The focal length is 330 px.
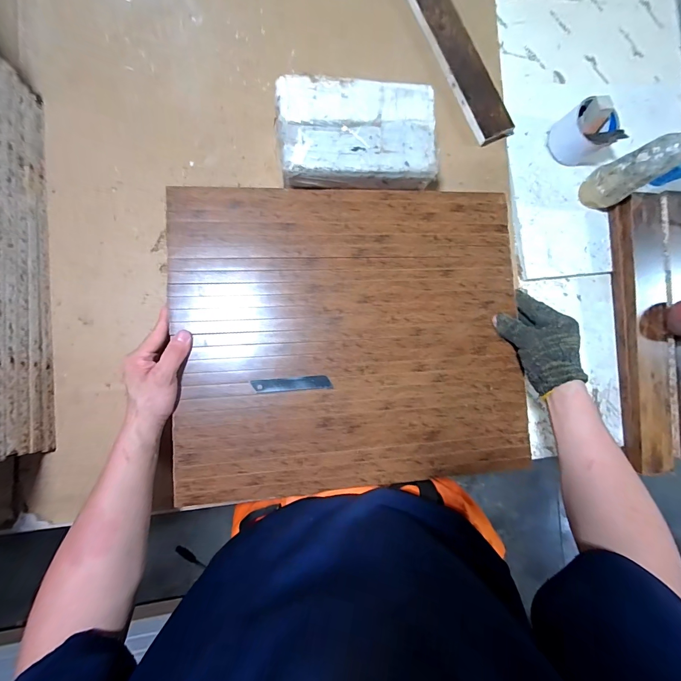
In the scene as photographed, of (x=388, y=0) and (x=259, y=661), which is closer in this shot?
(x=259, y=661)

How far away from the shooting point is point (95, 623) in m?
0.292

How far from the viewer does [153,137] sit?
457 mm

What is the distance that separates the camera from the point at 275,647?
0.231m

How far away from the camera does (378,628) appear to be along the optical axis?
0.234 meters

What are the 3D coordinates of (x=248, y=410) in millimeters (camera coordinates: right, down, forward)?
(-113, 86, 399)

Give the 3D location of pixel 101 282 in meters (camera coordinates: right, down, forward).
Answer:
(-0.319, -0.078, 0.436)

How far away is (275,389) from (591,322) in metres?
0.537

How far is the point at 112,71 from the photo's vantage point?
455 millimetres

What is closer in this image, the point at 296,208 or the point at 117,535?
the point at 117,535

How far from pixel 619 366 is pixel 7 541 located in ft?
6.002

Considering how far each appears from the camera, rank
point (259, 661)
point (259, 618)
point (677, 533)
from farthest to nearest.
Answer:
point (677, 533), point (259, 618), point (259, 661)

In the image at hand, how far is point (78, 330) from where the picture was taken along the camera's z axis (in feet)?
1.397

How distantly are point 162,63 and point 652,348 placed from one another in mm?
871

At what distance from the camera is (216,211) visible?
0.413 metres

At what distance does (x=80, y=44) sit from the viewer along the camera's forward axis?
449 mm

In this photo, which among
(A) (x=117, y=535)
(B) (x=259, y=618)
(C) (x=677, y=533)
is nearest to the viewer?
(B) (x=259, y=618)

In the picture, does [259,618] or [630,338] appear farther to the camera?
[630,338]

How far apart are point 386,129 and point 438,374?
322mm

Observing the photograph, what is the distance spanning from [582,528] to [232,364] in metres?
0.430

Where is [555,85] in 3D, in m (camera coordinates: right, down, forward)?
(0.381, -0.453, 0.578)

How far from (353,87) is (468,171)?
0.750 feet

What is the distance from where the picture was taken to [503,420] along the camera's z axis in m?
0.447
